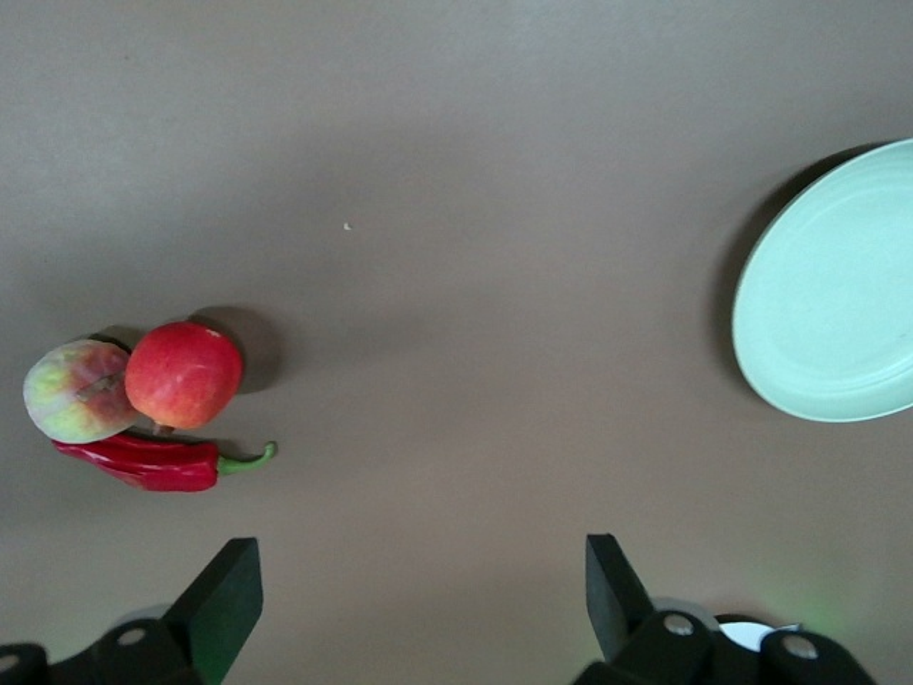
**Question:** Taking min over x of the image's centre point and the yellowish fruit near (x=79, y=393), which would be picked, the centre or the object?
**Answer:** the object

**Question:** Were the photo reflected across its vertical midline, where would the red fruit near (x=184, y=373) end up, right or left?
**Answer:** right

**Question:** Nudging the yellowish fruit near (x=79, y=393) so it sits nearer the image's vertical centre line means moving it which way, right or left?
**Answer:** right

